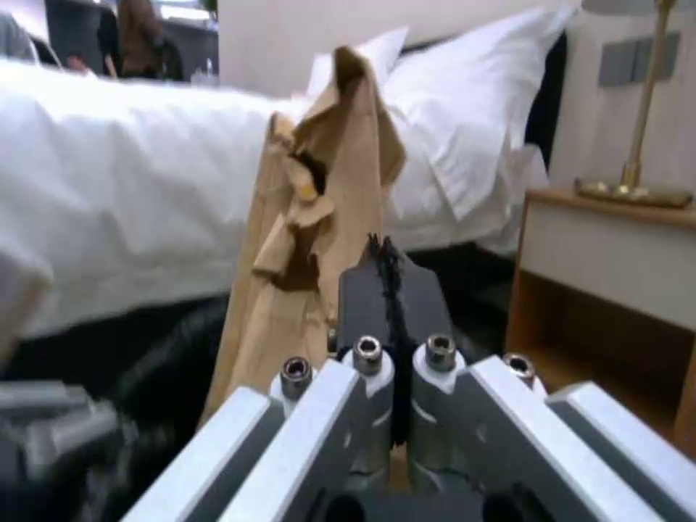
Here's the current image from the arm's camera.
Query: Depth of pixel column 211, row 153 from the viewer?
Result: 532 mm
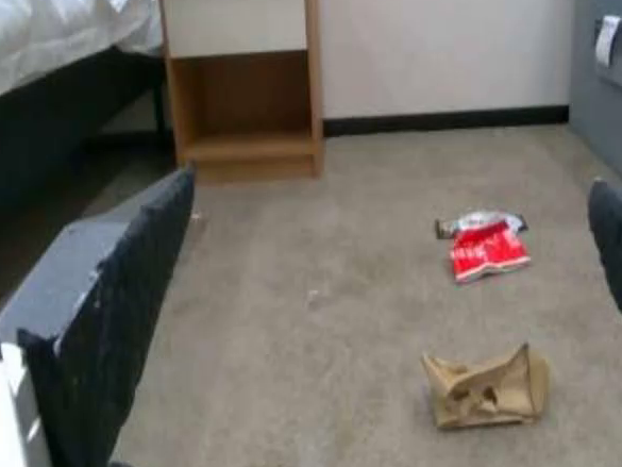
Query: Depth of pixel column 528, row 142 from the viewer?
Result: 1588 mm
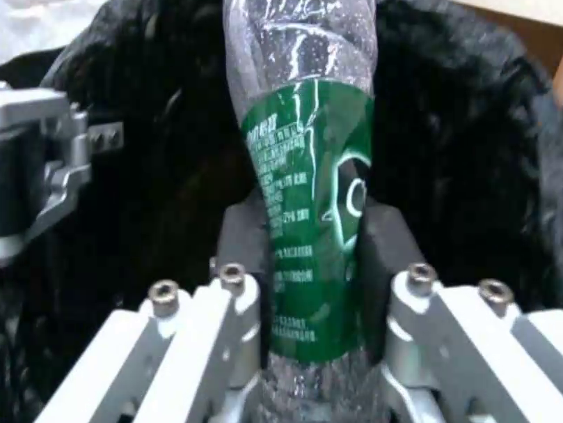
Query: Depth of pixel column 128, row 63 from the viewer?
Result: 169 mm
